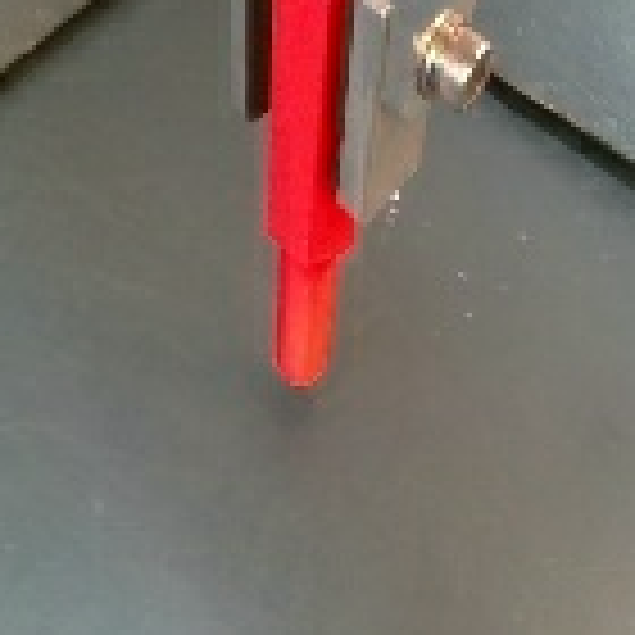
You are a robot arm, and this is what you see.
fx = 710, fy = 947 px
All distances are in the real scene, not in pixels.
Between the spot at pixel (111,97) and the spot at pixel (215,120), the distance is 4.2 cm.
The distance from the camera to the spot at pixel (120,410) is 20.6 cm.
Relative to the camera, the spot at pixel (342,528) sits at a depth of 19.3 cm.
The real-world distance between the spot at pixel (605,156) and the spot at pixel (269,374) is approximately 14.0 cm.
